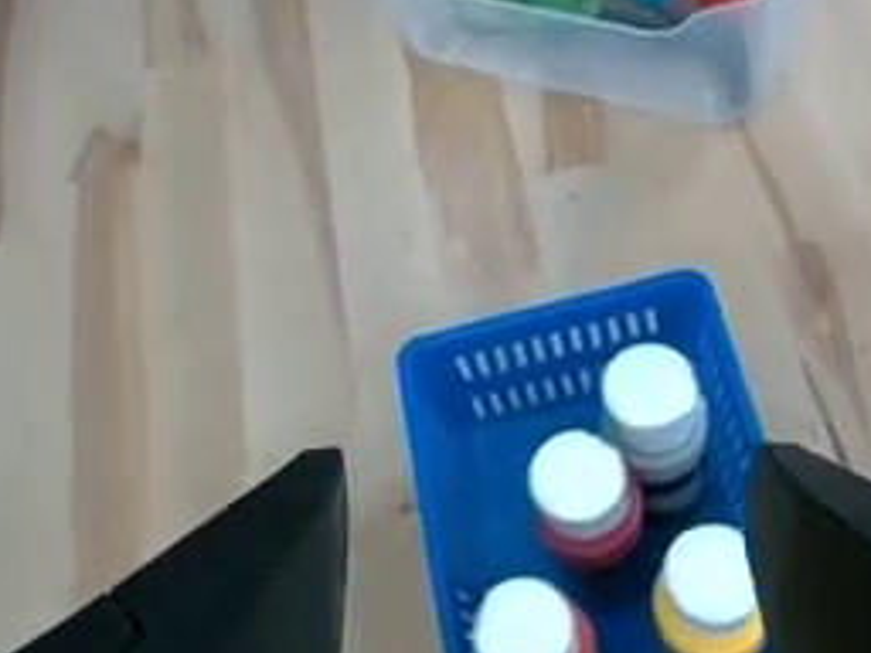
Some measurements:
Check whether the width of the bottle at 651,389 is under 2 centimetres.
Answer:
no
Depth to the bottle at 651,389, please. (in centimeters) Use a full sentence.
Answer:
The bottle at 651,389 sits 32.1 centimetres from the camera.
